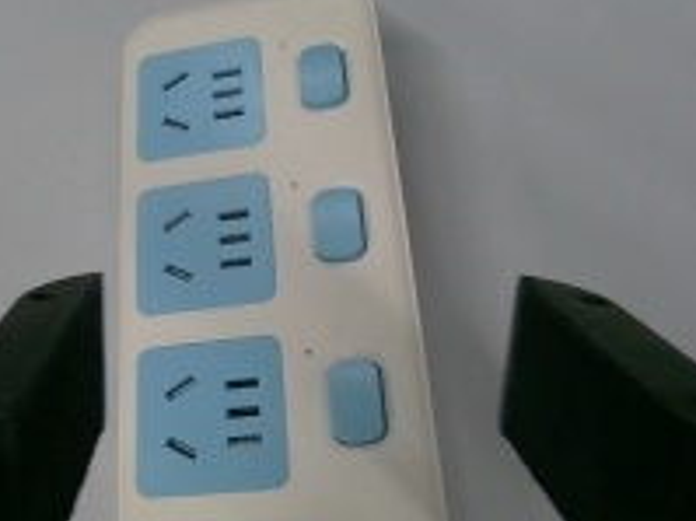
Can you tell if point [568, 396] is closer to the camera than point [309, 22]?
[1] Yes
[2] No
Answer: 1
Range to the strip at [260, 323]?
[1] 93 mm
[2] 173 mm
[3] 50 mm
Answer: 2
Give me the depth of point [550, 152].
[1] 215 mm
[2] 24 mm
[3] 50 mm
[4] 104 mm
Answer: 1
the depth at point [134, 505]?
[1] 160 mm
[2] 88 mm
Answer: 1
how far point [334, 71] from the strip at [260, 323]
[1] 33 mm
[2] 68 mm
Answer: 2
